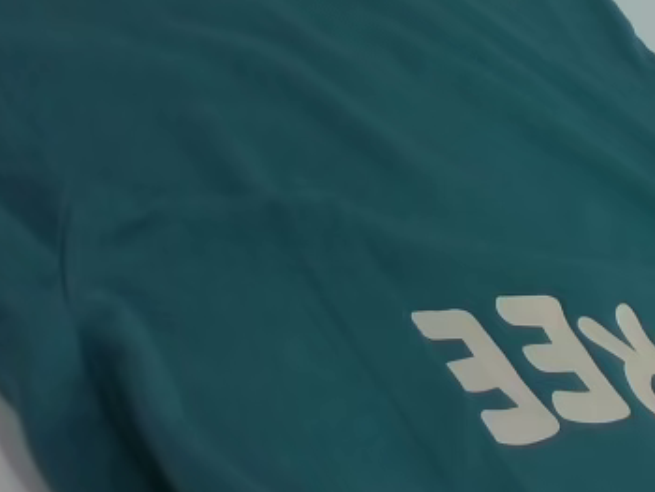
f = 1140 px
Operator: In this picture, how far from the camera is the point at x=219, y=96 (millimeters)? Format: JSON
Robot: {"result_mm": 392}
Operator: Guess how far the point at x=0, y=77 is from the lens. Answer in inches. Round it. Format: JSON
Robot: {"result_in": 13}
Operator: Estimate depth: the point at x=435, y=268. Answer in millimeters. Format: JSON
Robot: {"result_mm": 378}
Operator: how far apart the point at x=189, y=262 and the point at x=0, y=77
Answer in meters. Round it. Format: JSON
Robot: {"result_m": 0.08}
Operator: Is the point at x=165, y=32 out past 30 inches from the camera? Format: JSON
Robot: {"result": false}
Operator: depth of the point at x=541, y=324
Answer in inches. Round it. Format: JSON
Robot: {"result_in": 15}
